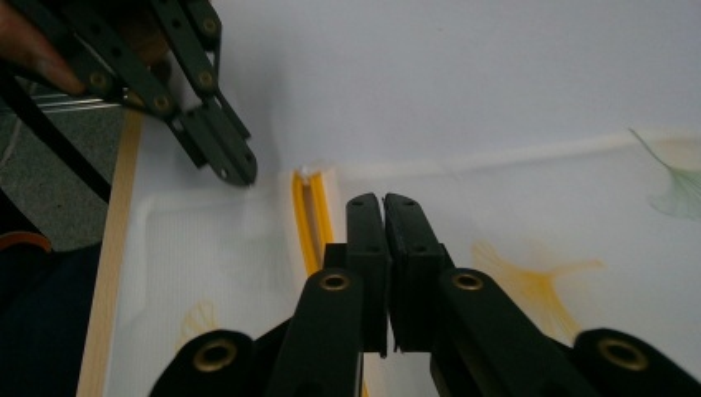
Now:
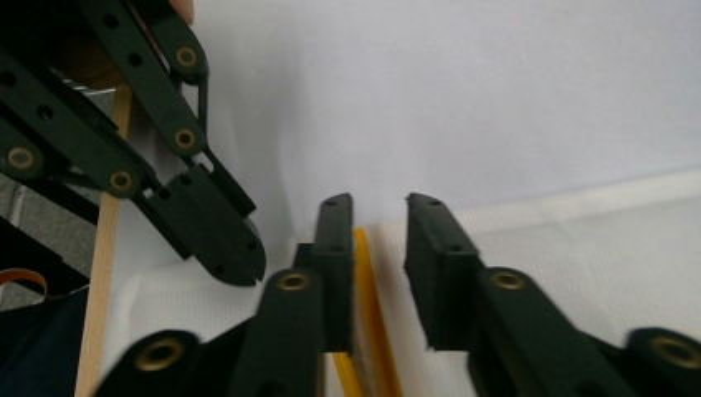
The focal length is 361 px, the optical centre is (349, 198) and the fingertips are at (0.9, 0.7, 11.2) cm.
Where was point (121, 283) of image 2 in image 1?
[138, 204]
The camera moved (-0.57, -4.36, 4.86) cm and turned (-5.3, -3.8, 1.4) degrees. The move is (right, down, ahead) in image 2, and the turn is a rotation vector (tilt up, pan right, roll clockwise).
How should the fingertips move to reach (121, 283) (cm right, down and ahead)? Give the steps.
In image 1: (138, 204)
Lens distortion: small
Without the rotation = (138, 204) rotated by (5.3, 3.8, -1.4) degrees = (168, 176)
Disparity in y = 176 - 283 = -107 px
Pixels from centre = 176 - 198 = -22 px
Depth = (focal length · move down - pixels from centre · move ahead) / disparity = (361 · (-4.36) - (-22) · 4.86) / (-107) = (-1573.96 - (-106.92)) / (-107) = -1467.04 / (-107) = 13.7 cm
Right of the camera = (x - centre x) · depth / focal length = (121 - 349) · 13.7 / 361 = -8.7 cm
Down from the camera = (y - centre y) · depth / focal length = (283 - 198) · 13.7 / 361 = 3.2 cm
From the fingertips = (right, down, depth) - fingertips = (-8.7, 3.2, 13.7) - (0.9, 0.7, 11.2) = (-9.6, 2.5, 2.5) cm
Would the fingertips close on that exact spot? no
